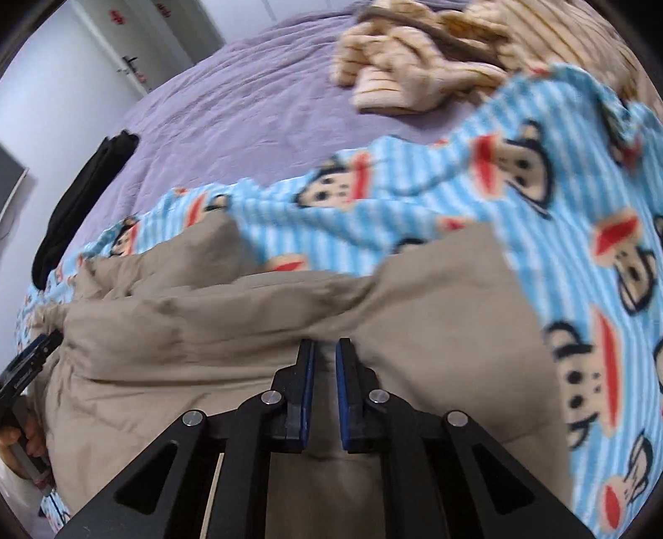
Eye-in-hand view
distance camera the surface at (165, 189)
I need it in inches. Use a full sentence.

The distance from the camera to the surface at (165, 189) is 11.9 inches.

I need to know which of the surface at (270, 308) and the surface at (468, 218) is farther from the camera. Use a full sentence.

Of the surface at (270, 308) and the surface at (468, 218), the one sitting further away is the surface at (468, 218).

How far is the surface at (471, 351) from where the picture was taken? I need it in inches. Use a full sentence.

In this image, the depth of the surface at (471, 351) is roughly 3.6 inches.

From where this photo was taken, how far away is the surface at (312, 318)? I need it in inches. Use a full sentence.

Looking through the camera, the surface at (312, 318) is about 4.7 inches away.

Where along the depth axis is the surface at (324, 241), counting from the camera? I need it in inches. Use a full sentence.

The estimated depth of the surface at (324, 241) from the camera is 7.4 inches.

From the camera, how far is the surface at (528, 283)? I need it in inches. Use a full sentence.

The surface at (528, 283) is at a depth of 4.5 inches.

